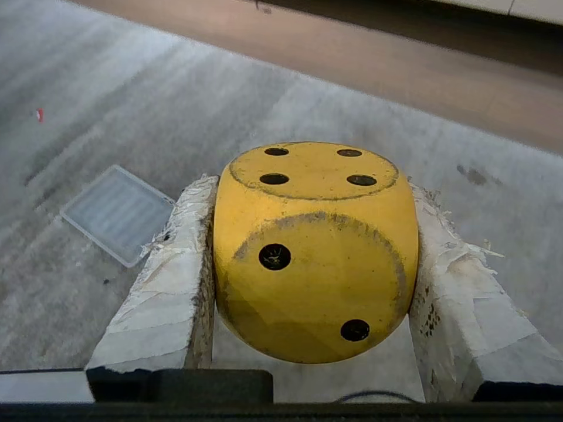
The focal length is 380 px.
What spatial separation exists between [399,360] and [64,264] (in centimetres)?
72.4

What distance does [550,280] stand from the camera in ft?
2.388

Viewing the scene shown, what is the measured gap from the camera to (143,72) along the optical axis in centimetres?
120.9

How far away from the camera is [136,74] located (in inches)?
47.53

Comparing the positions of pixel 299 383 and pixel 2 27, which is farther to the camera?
pixel 2 27

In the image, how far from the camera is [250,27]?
4.341 ft

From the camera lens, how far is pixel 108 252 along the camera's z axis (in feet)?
2.716

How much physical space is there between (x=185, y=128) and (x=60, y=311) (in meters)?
0.552

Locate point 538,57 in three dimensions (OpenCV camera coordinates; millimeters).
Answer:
(749, -450, 1108)

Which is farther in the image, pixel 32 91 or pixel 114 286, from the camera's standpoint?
pixel 32 91

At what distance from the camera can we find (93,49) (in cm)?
131.7

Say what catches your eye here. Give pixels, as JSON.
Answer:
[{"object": "yellow die", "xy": [315, 252]}]

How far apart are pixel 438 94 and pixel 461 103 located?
0.065 meters

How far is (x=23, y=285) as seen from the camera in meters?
0.801

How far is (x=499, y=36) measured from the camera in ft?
3.856

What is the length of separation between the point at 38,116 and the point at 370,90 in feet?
3.266

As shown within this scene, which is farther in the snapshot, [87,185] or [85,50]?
[85,50]

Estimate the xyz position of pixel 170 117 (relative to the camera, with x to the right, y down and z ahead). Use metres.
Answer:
(-0.320, -0.267, 1.073)
